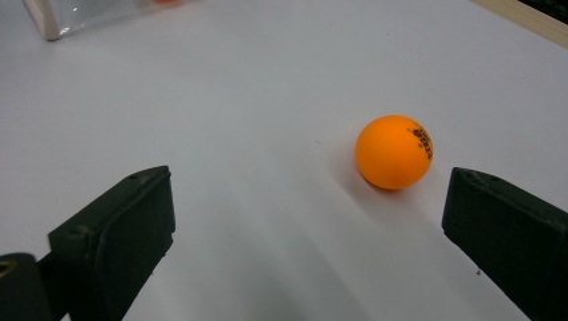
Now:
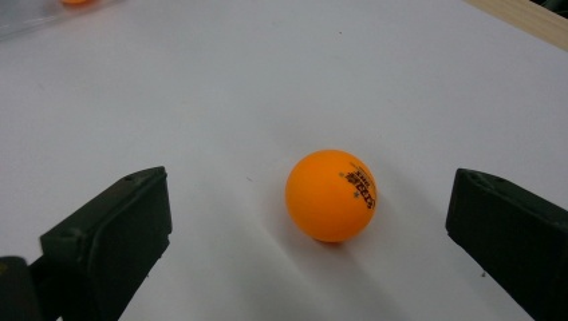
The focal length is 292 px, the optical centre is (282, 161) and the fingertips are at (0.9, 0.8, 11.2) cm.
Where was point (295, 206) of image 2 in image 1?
[364, 158]
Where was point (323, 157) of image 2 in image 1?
[389, 120]
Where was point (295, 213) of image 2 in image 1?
[364, 164]
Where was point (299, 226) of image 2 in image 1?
[365, 175]
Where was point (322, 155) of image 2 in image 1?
[387, 119]
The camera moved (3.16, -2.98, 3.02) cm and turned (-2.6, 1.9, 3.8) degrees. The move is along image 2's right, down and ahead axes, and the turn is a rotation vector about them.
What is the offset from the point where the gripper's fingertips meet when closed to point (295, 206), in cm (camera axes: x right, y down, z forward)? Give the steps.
Same point in image 1: (364, 158)
Lens distortion: small
Without the rotation = (364, 158) rotated by (2.6, -1.9, -3.8) degrees = (353, 140)
Disparity in y = 140 - 206 = -66 px
Pixels from centre = 140 - 161 = -21 px
Depth = (focal length * move down - pixels from centre * move ahead) / disparity = (292 * (-2.98) - (-21) * 3.02) / (-66) = (-870.16 - (-63.42)) / (-66) = -806.74 / (-66) = 12.2 cm
Right of the camera = (x - centre x) * depth / focal length = (295 - 282) * 12.2 / 292 = 0.5 cm
Down from the camera = (y - centre y) * depth / focal length = (206 - 161) * 12.2 / 292 = 1.9 cm
Offset = (right, down, depth) - fingertips = (0.5, 1.9, 12.2) - (0.9, 0.8, 11.2) = (-0.4, 1.1, 1.0) cm
Is that point where the fingertips would close? maybe
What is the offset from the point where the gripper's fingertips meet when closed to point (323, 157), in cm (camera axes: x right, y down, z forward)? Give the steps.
Same point in image 1: (389, 120)
Lens distortion: small
Without the rotation = (389, 120) rotated by (2.6, -1.9, -3.8) degrees = (376, 100)
Disparity in y = 100 - 157 = -57 px
Pixels from centre = 100 - 161 = -61 px
Depth = (focal length * move down - pixels from centre * move ahead) / disparity = (292 * (-2.98) - (-61) * 3.02) / (-57) = (-870.16 - (-184.22)) / (-57) = -685.94 / (-57) = 12.0 cm
Right of the camera = (x - centre x) * depth / focal length = (323 - 282) * 12.0 / 292 = 1.7 cm
Down from the camera = (y - centre y) * depth / focal length = (157 - 161) * 12.0 / 292 = -0.2 cm
Offset = (right, down, depth) - fingertips = (1.7, -0.2, 12.0) - (0.9, 0.8, 11.2) = (0.8, -1.0, 0.8) cm
Is that point where the fingertips would close? maybe
